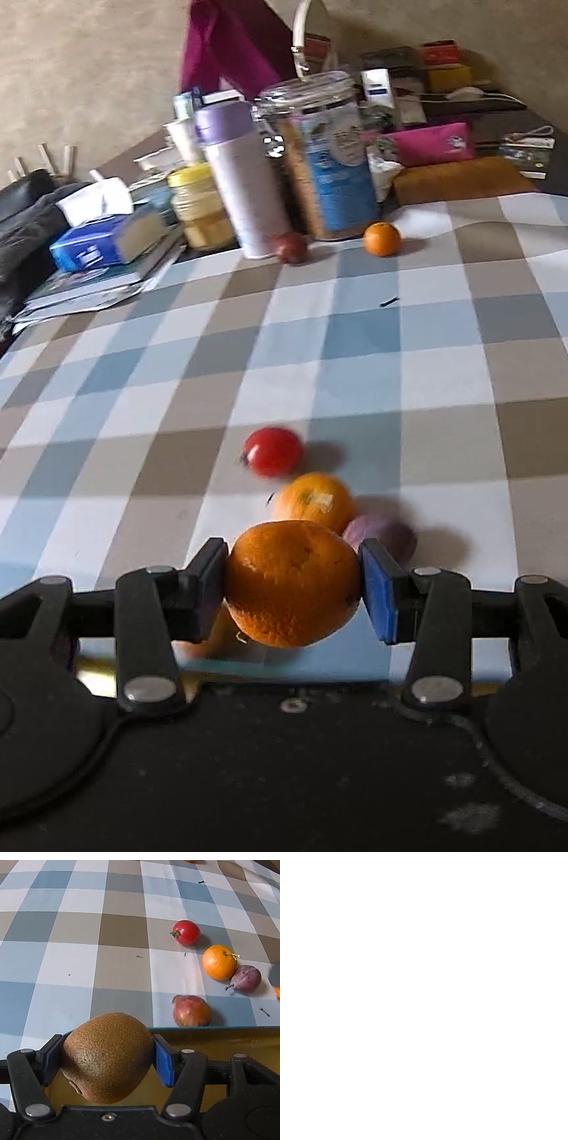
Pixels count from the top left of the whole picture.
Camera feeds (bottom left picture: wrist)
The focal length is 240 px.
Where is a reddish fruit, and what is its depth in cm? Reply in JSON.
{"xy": [191, 1010], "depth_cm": 21.2}
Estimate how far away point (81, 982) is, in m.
0.258
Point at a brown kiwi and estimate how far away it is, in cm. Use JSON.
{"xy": [107, 1057], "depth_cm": 11.9}
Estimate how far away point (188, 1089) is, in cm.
7.0
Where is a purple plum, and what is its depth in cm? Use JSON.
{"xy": [247, 978], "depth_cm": 24.1}
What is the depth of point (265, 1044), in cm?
21.5
